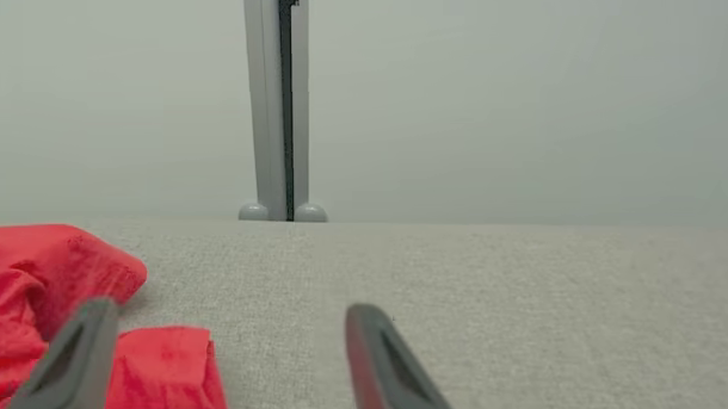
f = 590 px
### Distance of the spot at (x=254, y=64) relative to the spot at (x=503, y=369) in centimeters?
47.6 cm

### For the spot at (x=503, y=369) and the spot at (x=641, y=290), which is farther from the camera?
The spot at (x=641, y=290)

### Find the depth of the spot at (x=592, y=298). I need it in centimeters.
33.9 cm

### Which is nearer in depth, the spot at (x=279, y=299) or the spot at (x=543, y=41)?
The spot at (x=279, y=299)

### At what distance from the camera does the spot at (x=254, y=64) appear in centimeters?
65.3 cm

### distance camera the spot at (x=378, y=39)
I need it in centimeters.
64.0 cm

